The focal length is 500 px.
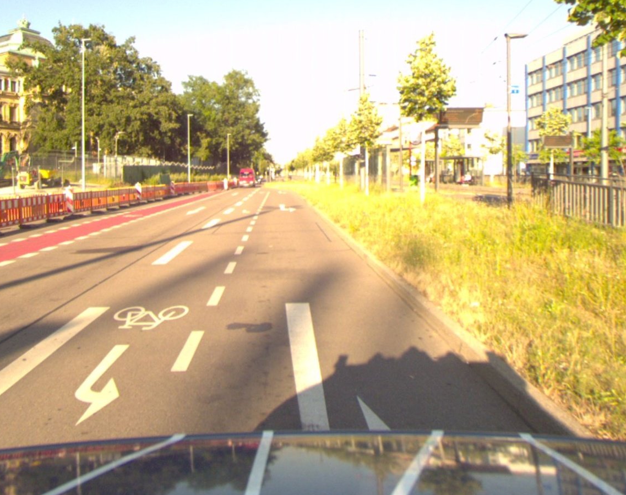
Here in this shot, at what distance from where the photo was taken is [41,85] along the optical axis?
225 feet

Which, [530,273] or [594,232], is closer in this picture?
[530,273]

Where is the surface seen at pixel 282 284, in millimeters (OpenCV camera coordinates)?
(-502, 530, 7629)

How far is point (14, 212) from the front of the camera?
1588 cm

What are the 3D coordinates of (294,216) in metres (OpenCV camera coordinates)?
(-0.80, -1.23, 19.17)

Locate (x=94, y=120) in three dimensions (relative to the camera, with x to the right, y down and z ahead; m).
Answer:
(-27.70, -15.84, 59.49)

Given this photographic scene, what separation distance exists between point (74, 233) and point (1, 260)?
15.5 ft

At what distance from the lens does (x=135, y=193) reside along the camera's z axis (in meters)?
30.1

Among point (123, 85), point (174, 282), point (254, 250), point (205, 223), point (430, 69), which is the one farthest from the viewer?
point (123, 85)

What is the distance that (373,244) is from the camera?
1012cm

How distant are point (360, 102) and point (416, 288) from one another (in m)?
20.1

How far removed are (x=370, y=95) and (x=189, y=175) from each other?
36053mm

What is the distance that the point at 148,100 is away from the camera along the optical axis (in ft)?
216

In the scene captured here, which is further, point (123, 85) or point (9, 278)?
point (123, 85)

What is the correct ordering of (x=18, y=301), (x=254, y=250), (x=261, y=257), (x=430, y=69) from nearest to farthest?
(x=18, y=301), (x=261, y=257), (x=254, y=250), (x=430, y=69)

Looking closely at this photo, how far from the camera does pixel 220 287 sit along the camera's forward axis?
752 cm

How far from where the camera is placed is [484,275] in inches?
295

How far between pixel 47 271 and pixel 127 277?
201 centimetres

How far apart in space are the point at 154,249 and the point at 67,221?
10256 mm

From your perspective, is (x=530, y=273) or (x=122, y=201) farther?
(x=122, y=201)

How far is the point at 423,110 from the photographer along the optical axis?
1564 centimetres

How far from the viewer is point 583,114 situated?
206 feet

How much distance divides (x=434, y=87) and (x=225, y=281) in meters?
10.00
